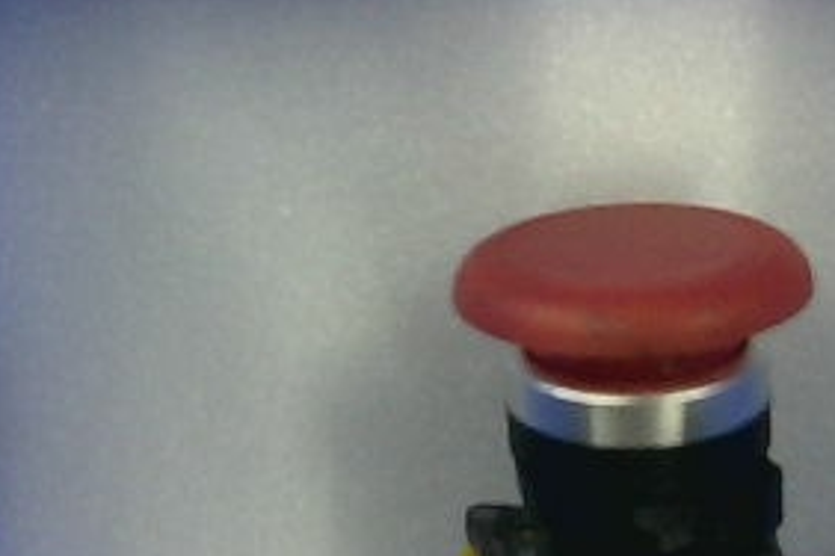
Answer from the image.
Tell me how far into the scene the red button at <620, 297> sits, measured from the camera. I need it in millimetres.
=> 150 mm from the camera.
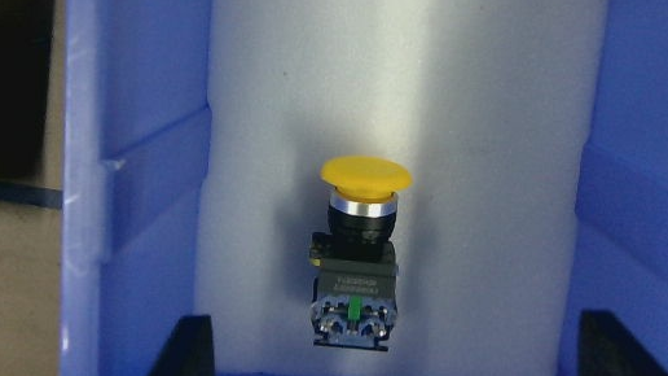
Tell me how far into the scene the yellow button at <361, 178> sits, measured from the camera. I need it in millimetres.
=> 252 mm from the camera.
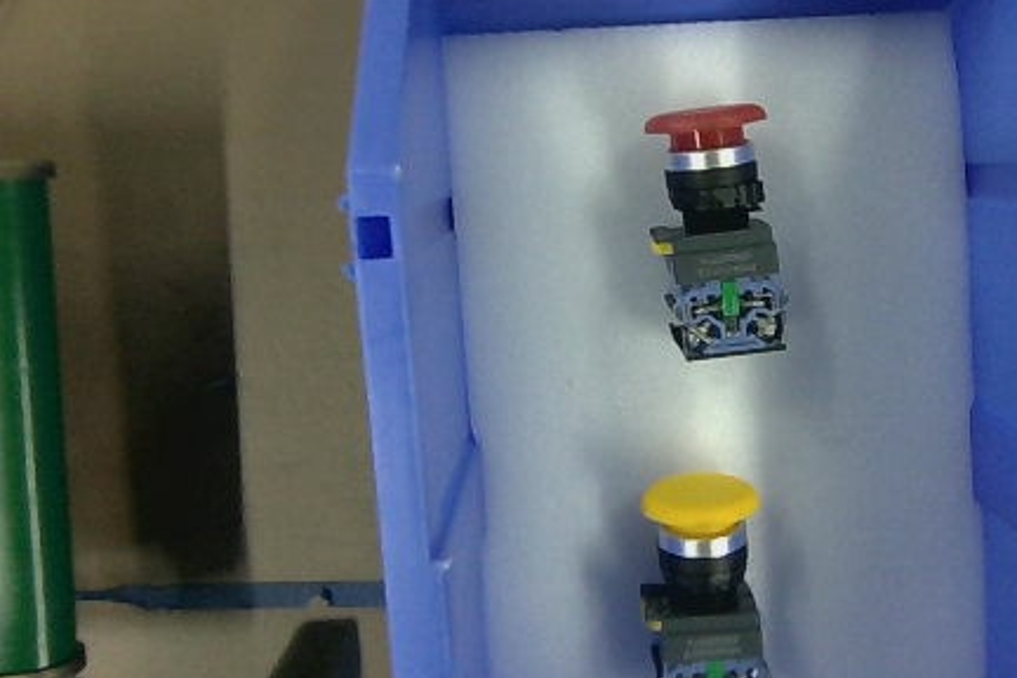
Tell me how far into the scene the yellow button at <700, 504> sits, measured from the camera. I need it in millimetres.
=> 371 mm from the camera.
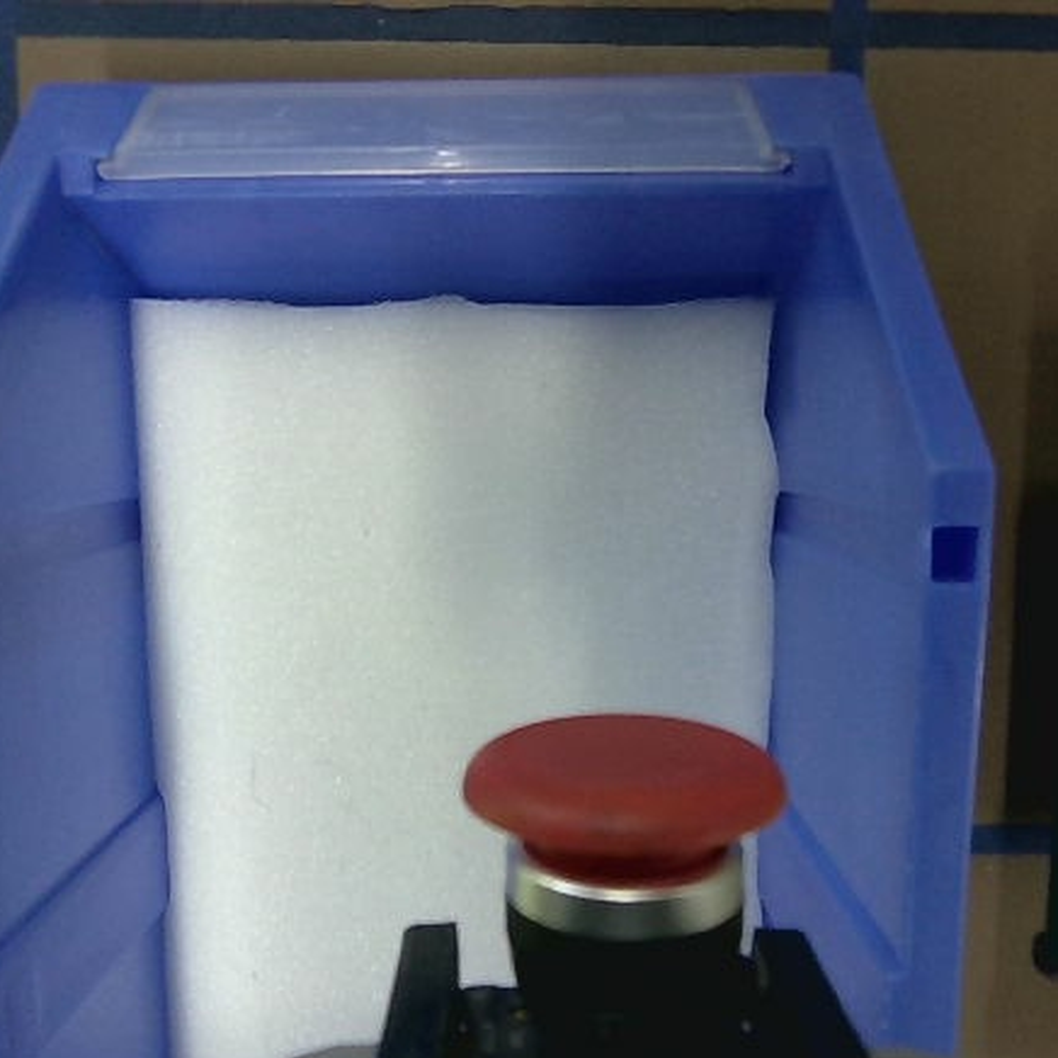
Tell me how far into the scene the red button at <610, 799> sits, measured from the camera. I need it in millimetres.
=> 124 mm from the camera.
